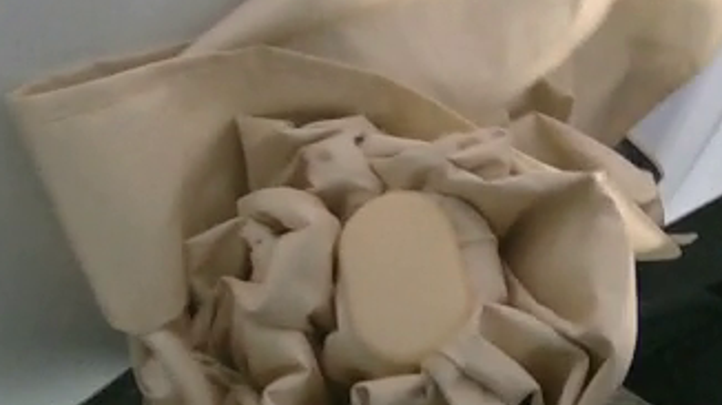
The small tan cap @ column 410, row 284: how wide? (in cm) Just the number.
1.5
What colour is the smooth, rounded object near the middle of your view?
It is a light tan colour.
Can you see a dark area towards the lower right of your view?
Yes, there is one.
camera to the small tan cap @ column 410, row 284 distance pls
(in cm) Just the number.
9.9
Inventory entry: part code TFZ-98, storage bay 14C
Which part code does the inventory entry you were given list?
The part code listed is TFZ-98.
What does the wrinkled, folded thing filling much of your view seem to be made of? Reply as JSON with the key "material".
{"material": "fabric"}
